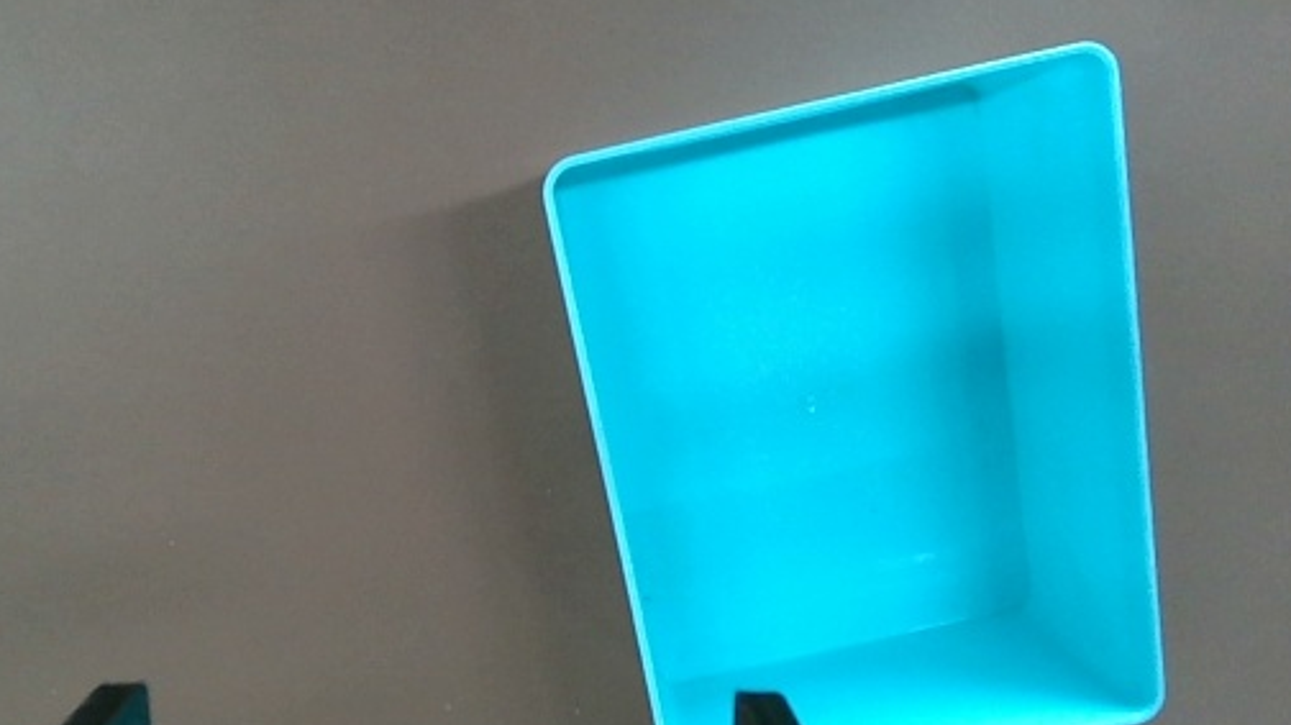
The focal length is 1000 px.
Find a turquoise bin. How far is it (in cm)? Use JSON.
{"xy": [854, 308], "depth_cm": 52.3}
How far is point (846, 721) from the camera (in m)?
0.51
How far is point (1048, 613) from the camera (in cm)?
54.1
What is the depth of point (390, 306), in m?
0.52
